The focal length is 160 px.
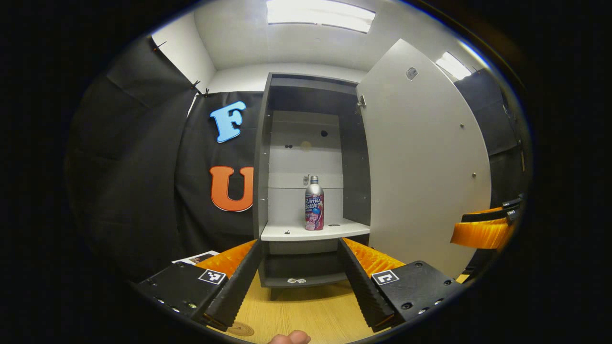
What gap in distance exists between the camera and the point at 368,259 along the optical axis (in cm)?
9.7

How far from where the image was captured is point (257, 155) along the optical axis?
395 millimetres

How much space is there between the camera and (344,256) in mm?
119

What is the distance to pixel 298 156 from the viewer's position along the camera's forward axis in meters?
0.698

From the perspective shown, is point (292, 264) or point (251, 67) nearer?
point (292, 264)

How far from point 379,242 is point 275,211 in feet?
1.475

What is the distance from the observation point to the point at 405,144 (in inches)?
11.76

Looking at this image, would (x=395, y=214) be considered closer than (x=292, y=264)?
Yes

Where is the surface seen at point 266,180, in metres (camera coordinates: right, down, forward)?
(-0.149, 0.033, 0.577)

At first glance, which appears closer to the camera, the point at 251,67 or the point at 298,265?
the point at 298,265

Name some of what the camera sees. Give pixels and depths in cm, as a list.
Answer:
- open cabinet door [423,163]: 24.6 cm

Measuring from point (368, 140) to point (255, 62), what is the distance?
72.37 inches

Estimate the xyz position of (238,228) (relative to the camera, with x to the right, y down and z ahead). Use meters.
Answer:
(-0.365, 0.344, 0.730)

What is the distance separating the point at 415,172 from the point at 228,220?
0.858 metres

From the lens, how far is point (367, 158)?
0.476 meters

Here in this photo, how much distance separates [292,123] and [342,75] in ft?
4.205

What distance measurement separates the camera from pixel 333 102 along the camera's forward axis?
1.962 feet

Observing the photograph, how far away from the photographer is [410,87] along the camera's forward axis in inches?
9.32
